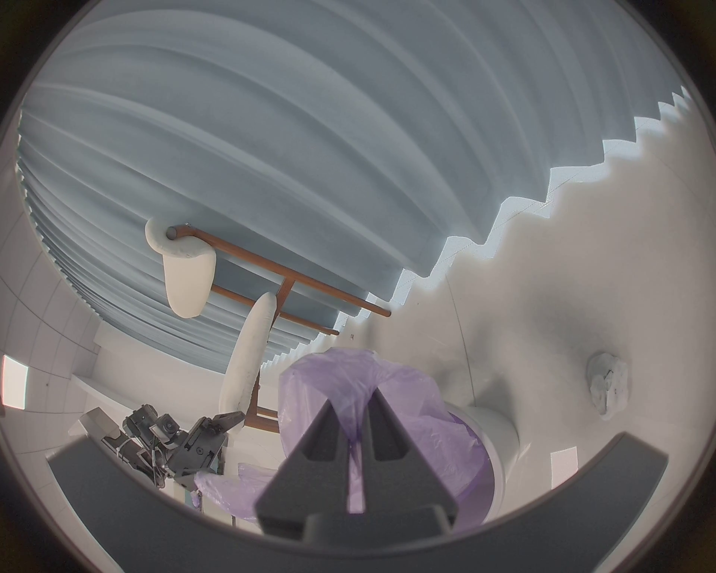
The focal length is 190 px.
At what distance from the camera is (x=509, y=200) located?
461 mm

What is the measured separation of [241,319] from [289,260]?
55.8cm

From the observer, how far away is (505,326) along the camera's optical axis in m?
0.39

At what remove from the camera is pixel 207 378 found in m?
2.50

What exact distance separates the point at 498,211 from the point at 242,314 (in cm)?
111.7

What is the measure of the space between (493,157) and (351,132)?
34.7 cm

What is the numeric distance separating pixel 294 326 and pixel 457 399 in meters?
0.81

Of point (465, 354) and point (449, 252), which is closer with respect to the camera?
point (465, 354)

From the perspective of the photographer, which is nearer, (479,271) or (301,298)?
(479,271)

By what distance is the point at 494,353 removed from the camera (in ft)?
1.27

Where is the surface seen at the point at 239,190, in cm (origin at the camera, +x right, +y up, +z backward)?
(-30.6, 25.2, -42.5)

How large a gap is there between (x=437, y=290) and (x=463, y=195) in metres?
0.31

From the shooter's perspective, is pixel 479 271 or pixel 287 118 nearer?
pixel 287 118

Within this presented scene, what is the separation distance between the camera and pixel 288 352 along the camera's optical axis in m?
1.33

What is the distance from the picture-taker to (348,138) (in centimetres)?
37.2

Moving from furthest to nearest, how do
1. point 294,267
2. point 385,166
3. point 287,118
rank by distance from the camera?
point 294,267
point 385,166
point 287,118

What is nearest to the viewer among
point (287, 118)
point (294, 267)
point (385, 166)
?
point (287, 118)

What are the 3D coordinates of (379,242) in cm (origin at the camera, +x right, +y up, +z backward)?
(5.9, 12.1, -51.0)

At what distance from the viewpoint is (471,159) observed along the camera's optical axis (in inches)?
14.60

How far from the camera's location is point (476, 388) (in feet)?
1.26

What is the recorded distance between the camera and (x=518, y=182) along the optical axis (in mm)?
379

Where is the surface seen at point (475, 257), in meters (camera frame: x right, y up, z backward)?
(0.363, 0.092, -0.540)

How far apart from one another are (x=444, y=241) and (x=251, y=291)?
764mm
